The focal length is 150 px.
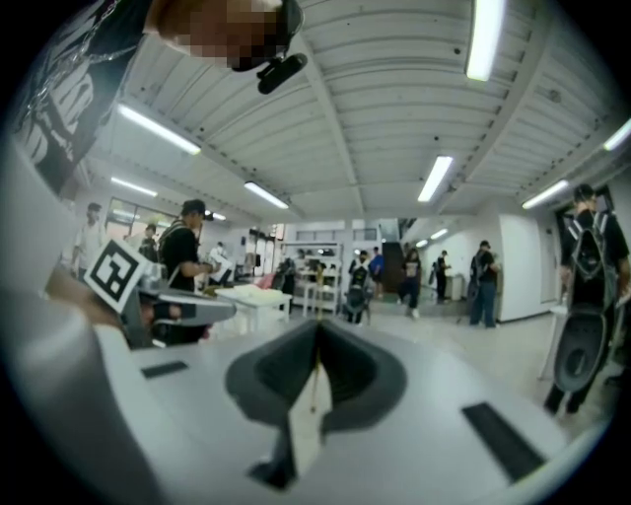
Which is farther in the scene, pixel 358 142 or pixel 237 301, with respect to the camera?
pixel 358 142

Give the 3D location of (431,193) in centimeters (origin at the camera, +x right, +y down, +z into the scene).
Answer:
(188.0, -93.6, 206.1)

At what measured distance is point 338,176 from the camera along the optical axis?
267.3 cm

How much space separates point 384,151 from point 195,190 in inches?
176.89

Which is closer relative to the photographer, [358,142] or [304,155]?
[358,142]

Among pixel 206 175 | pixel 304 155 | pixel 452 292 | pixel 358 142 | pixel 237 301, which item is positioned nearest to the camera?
pixel 237 301

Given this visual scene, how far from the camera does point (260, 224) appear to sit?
5.382 metres

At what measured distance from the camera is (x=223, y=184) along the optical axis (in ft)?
9.828

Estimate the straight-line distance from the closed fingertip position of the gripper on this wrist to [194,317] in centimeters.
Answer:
16.2

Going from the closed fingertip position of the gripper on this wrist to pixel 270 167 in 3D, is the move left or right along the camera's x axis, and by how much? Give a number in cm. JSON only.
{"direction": "left", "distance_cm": 89.4}

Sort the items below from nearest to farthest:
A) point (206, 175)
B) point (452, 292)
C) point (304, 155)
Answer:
point (304, 155) → point (206, 175) → point (452, 292)

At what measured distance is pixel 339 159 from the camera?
220.2 cm

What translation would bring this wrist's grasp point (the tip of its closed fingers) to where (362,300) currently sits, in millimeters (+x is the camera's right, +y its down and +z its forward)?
(789, 881, 2465)

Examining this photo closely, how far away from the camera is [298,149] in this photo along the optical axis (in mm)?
2013

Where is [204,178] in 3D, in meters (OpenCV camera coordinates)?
(-2.573, -1.598, 2.636)

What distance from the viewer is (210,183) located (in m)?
2.910

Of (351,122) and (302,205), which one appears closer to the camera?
(351,122)

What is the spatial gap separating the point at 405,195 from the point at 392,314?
3.021 meters

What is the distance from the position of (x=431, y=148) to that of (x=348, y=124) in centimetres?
126.5

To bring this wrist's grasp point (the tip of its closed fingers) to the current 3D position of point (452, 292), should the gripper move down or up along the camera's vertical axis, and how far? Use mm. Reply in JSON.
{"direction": "down", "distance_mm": 1232}

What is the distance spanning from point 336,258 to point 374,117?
3.011 m

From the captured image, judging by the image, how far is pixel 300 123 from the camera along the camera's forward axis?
5.043 feet

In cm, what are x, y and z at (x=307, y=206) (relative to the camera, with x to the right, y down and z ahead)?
(-37.1, -127.3, 429.4)

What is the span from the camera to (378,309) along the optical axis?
3.690m

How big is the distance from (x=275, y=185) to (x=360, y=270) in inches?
100.82

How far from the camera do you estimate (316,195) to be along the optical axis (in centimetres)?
356.5

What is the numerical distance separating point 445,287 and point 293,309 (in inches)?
178.77
